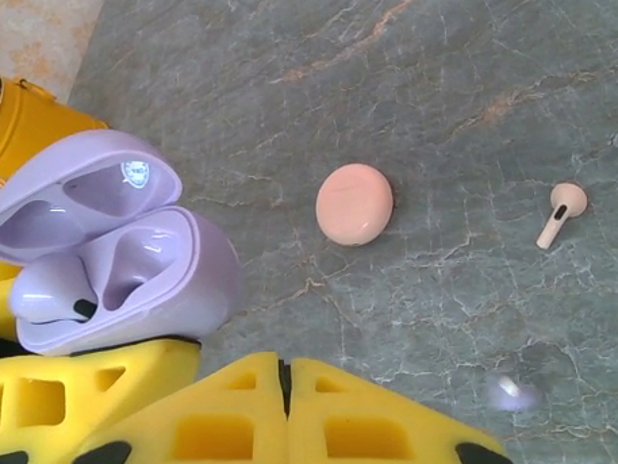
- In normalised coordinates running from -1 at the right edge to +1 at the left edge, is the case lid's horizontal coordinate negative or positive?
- positive
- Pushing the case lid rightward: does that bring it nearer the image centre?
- yes
